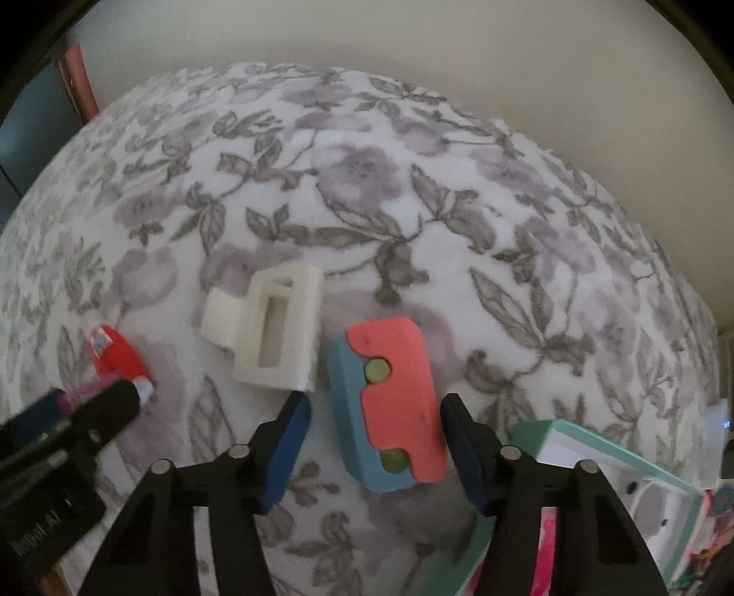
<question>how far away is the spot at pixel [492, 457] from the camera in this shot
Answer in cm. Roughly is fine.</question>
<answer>~7 cm</answer>
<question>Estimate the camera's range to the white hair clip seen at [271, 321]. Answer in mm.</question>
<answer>~111 mm</answer>
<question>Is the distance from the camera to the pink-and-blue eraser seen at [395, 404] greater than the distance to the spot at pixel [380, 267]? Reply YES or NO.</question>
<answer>NO</answer>
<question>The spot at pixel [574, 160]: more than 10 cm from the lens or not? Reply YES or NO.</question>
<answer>YES</answer>
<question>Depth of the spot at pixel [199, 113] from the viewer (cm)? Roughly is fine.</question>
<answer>~21 cm</answer>
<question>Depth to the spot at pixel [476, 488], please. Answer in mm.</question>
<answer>~68 mm</answer>
